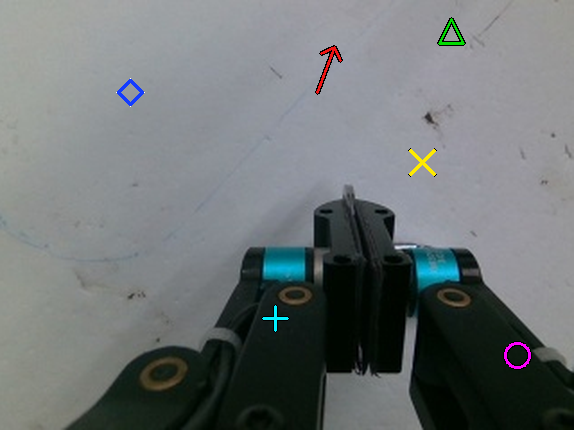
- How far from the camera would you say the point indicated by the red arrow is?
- Close to 5 in.
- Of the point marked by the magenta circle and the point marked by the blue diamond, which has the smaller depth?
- The point marked by the magenta circle sits closer.
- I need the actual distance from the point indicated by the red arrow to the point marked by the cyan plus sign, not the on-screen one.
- approx 4 in
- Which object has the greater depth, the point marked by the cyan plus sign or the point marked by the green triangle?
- Probably the point marked by the green triangle.
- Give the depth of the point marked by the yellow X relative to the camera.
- Maybe 5 in.
